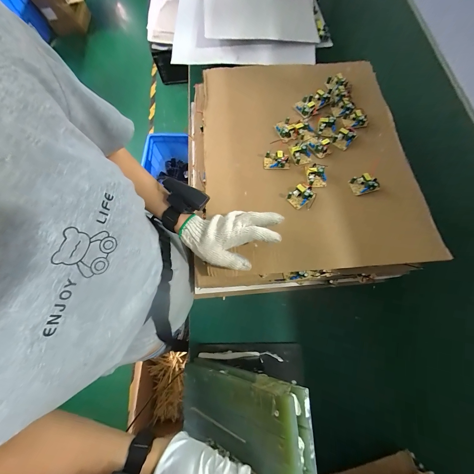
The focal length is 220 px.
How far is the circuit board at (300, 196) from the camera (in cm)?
41.3
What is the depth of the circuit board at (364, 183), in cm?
41.8
